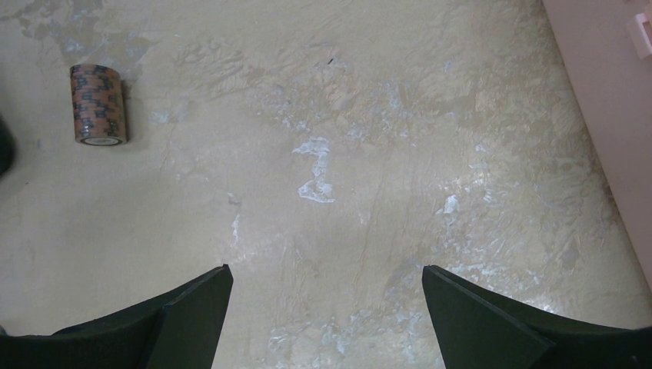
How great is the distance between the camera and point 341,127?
294 millimetres

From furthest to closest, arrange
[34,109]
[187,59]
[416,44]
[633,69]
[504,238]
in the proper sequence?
[34,109]
[187,59]
[416,44]
[504,238]
[633,69]

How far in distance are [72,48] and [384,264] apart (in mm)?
386

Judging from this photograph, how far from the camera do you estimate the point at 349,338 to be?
0.918ft

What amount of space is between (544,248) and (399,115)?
0.516ft

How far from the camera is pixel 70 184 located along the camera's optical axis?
13.19 inches

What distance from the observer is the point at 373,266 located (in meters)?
0.281

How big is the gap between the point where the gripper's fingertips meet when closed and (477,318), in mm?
68

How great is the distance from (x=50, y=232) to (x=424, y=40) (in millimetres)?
408

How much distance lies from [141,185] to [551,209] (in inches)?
14.32

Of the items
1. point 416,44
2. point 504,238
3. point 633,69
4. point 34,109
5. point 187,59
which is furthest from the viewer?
point 34,109

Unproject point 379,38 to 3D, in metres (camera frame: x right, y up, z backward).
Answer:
(0.042, 0.133, -0.294)

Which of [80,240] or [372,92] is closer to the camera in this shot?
[372,92]

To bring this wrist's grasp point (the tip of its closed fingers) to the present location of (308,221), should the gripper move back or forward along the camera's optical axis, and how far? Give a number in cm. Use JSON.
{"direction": "forward", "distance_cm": 14.6}

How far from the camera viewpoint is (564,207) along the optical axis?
260 mm

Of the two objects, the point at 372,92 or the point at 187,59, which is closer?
the point at 372,92

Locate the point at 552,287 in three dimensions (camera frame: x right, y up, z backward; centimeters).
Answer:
(17.2, -7.7, -25.7)

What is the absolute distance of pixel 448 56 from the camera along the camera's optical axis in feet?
0.929

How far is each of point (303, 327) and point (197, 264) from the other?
0.113m

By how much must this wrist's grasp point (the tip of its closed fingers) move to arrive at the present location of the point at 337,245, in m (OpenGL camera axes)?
(0.007, -0.013, -0.141)

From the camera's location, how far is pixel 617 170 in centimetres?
22.8

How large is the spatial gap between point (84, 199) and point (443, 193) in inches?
13.59

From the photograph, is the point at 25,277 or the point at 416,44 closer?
the point at 416,44

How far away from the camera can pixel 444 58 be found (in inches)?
11.17

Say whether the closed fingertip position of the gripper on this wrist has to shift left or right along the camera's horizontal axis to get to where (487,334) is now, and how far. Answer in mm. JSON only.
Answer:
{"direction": "right", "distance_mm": 44}

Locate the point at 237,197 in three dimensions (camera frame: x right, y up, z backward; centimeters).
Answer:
(-8.6, -0.8, -30.5)

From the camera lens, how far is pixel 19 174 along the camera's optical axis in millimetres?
346
